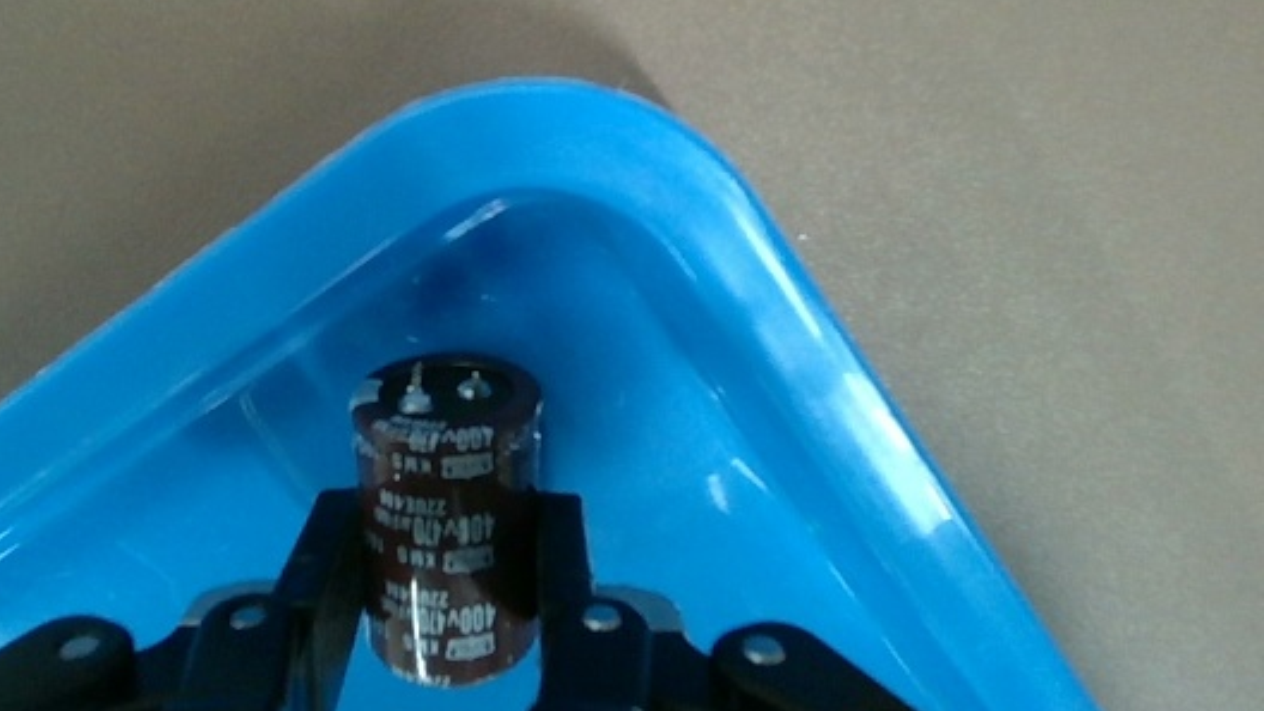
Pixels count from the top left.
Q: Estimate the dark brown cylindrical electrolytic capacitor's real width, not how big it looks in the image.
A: about 0.026 m
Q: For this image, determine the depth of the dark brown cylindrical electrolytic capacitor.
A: about 0.133 m
